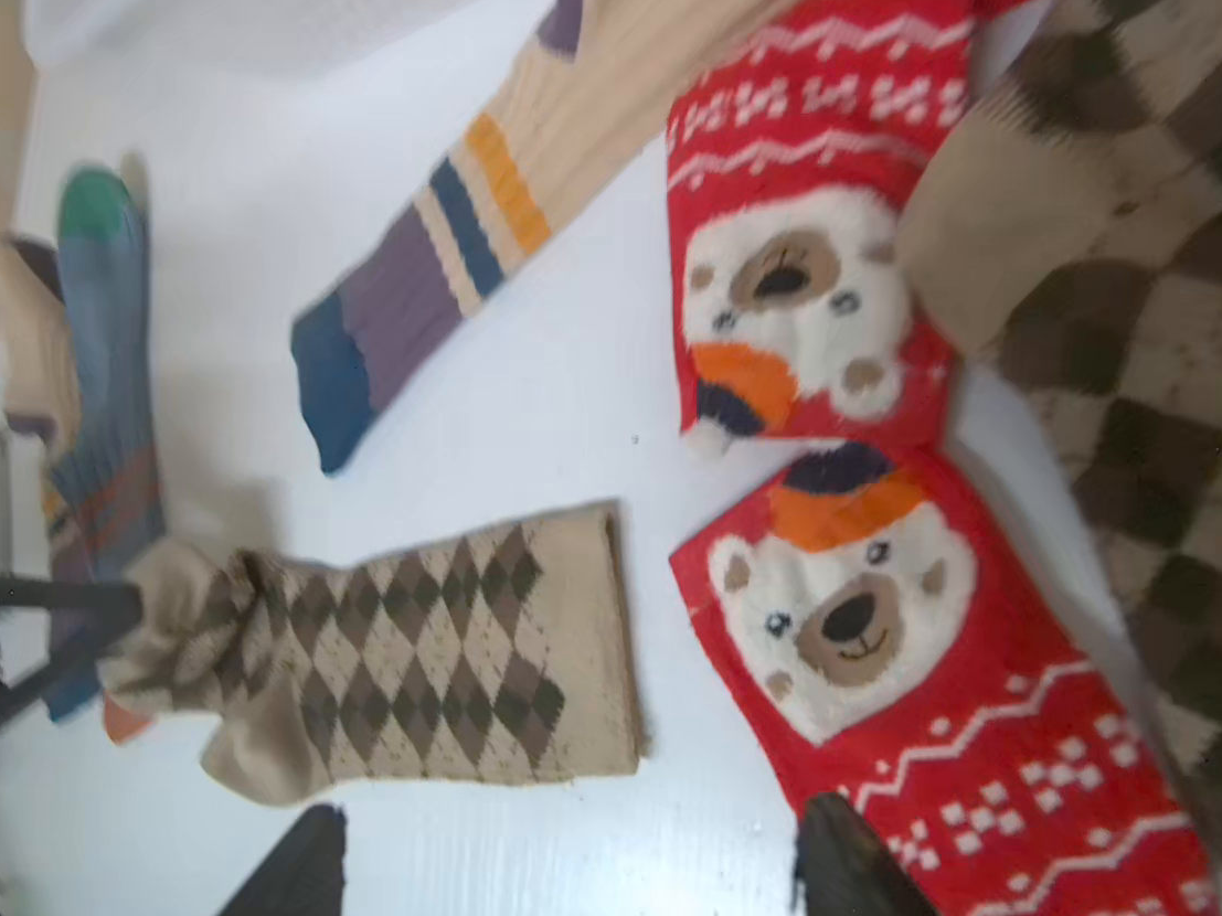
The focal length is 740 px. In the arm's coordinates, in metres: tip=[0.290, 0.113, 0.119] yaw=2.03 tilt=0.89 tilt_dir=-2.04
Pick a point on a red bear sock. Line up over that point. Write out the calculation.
Red bear sock: pixel (975, 764)
Spot straight below the gripper: (814, 739)
Error right in the image: about 0.034 m
Error up in the image: about -0.002 m
Image right, in the arm's axes = (cos(yaw), sin(yaw)) = (cos(2.03), sin(2.03)) = (-0.443, 0.896)
Image up, in the arm's axes = (-sin(yaw), cos(yaw)) = (-0.896, -0.443)
Move = error right * image right + error up * image up = 0.034 * (-0.443, 0.896) + (-0.002) * (-0.896, -0.443) = (-0.013, 0.031) m
Goal = tip + move = (0.290, 0.113) + (-0.013, 0.031) = (0.277, 0.144) m
Length of the move = sqrt((-0.013)^2 + 0.031^2) = 0.034 m
Lined up to begin with (within 0.02 m)? 0.034 >= 0.02, so no
